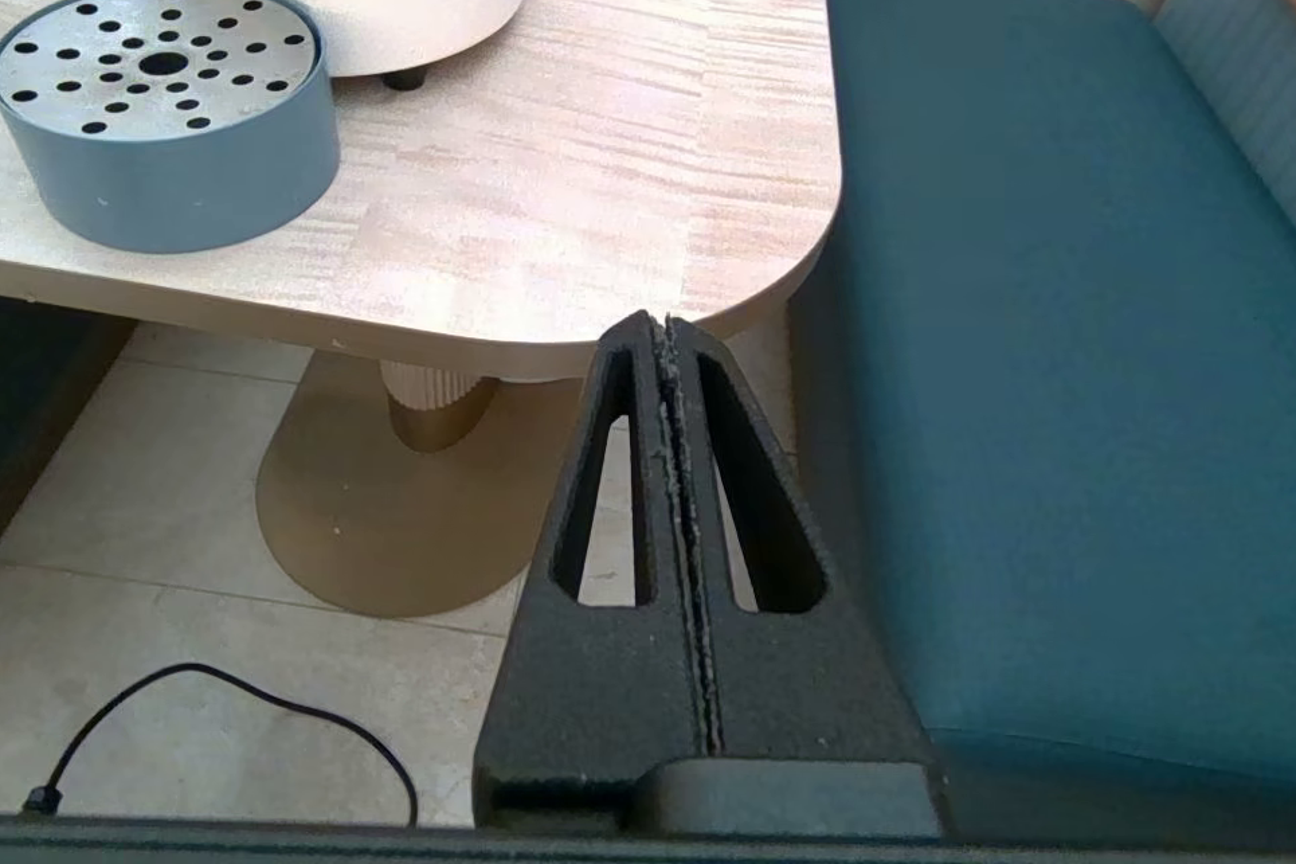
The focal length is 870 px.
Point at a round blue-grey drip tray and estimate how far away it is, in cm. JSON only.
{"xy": [167, 113], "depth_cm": 30.4}
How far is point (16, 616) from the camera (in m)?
0.982
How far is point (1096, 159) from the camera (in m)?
0.976
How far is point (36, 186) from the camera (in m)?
0.317
